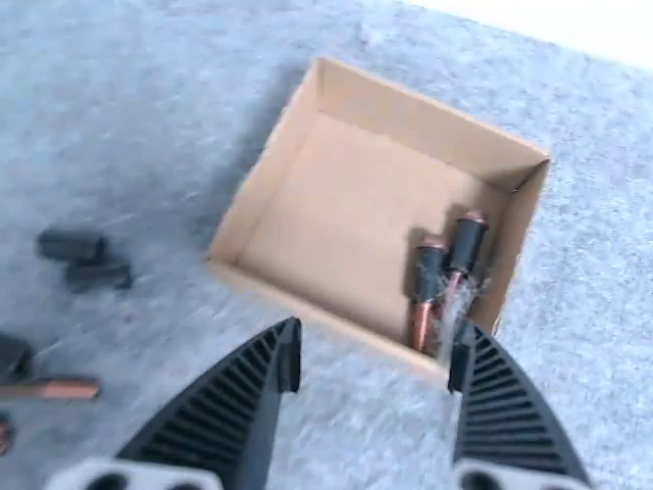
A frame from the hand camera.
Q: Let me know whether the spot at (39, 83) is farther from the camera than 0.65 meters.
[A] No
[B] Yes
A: A
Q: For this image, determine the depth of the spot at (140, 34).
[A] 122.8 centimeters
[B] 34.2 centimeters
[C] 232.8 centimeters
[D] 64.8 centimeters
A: B
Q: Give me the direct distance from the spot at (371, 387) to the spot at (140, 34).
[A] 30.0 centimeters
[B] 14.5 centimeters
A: A
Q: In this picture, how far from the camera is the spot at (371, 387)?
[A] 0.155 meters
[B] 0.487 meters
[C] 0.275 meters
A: C
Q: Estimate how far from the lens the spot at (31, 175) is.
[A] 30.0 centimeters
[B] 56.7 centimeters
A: A
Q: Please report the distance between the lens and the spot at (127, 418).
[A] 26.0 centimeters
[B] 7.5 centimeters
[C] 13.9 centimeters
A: A
